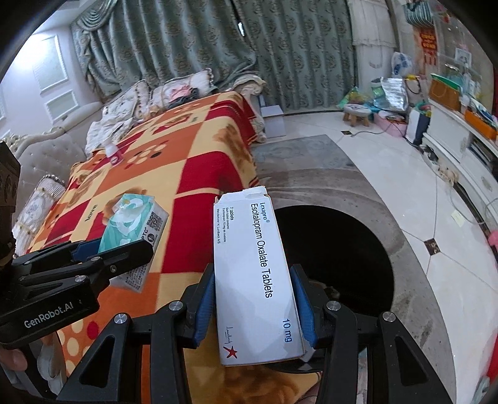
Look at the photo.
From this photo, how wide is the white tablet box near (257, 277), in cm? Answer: 4.0 cm
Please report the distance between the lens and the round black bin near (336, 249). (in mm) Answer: 248 mm
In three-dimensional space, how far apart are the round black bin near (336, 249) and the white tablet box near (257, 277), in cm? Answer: 19.0 cm
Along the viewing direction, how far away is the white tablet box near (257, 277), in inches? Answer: 3.9 in
